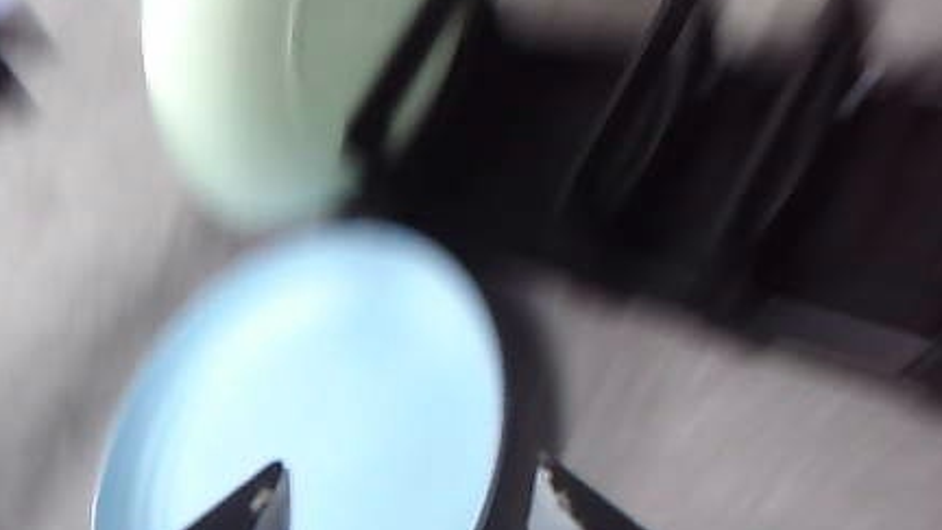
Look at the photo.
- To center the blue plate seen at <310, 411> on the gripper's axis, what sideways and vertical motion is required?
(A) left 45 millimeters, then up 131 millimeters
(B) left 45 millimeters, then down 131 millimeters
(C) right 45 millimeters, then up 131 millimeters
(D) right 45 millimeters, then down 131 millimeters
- B
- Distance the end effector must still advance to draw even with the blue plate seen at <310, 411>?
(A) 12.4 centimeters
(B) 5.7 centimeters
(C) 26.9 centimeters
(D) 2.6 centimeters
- C
